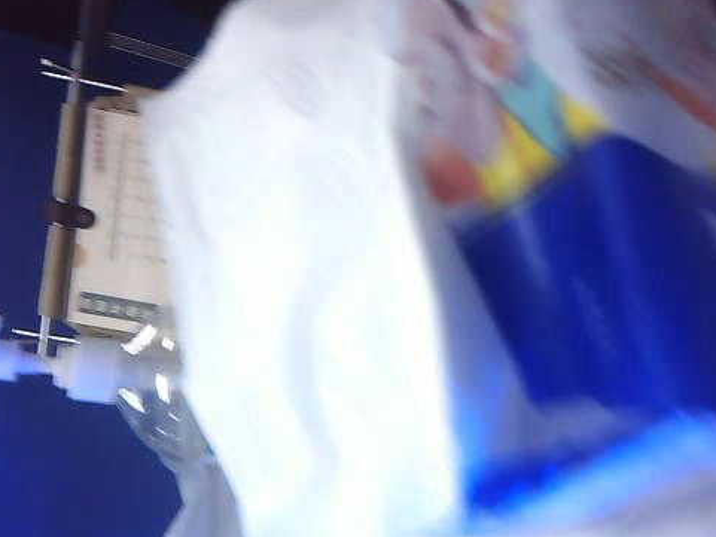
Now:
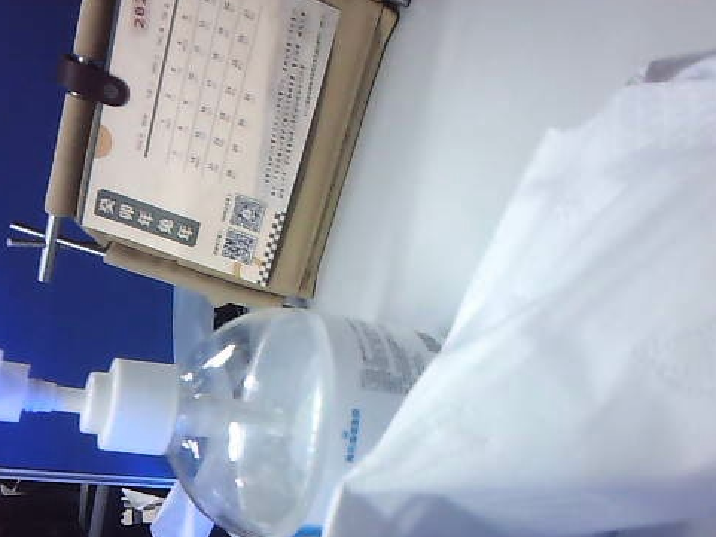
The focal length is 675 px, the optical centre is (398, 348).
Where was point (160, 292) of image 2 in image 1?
hidden
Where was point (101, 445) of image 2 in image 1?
[69, 394]
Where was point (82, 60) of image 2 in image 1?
[59, 200]
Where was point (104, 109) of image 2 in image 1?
[78, 232]
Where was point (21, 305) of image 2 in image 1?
[28, 420]
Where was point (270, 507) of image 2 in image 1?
[190, 425]
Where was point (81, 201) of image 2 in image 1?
[65, 302]
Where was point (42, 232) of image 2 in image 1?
[37, 332]
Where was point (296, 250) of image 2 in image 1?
hidden
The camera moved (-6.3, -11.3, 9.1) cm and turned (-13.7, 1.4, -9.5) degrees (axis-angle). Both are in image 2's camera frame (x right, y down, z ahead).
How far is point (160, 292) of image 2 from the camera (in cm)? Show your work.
Same point in image 1: hidden, so can't triangulate
Depth ≈ 59.5 cm
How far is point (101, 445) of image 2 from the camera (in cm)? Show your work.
Same point in image 1: (69, 394)
Lens distortion: small
With the camera's turn undone = (69, 394) rotated by (13.7, -1.4, 9.5) degrees = (51, 173)
Disparity in y = 173 − 445 = -272 px
Pixels from centre = 173 − 348 = -175 px
Depth = (focal length × move down − pixels from centre × move ahead) ÷ disparity = (675 × (-11.3) − (-175) × 9.1) ÷ (-272) = (-7627.5 − (-1592.5)) ÷ (-272) = -6035 ÷ (-272) = 22.2 cm
